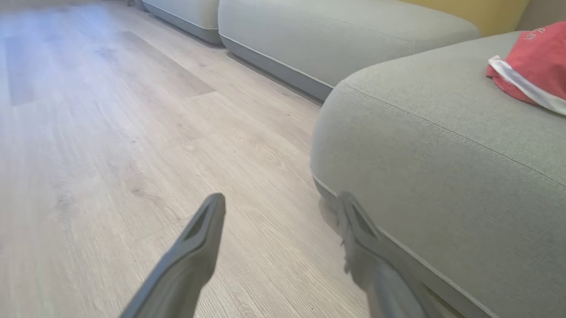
Q1. Verify: pixel (367, 79) has smaller depth from the camera than the grey seat at pixel (468, 169). (Y/N)
A1. N

Q2. depth check: pixel (262, 227) vs pixel (96, 161), which is farther
A2. pixel (96, 161)

Q3. Let me check the distance from pixel (96, 161) to the grey seat at pixel (468, 169).
A3. 937 mm

Q4. I need to know: is pixel (369, 97) over 360 mm from the camera? (Y/N)
A4. Y

Q5. Pixel (10, 271) — depth?
A5. 545 mm

Q6. Measure pixel (393, 45) to pixel (367, 79), straight line.
A6. 421 mm

Q7. Is it more than 200 mm from the camera to pixel (544, 256)? (Y/N)
A7. Y

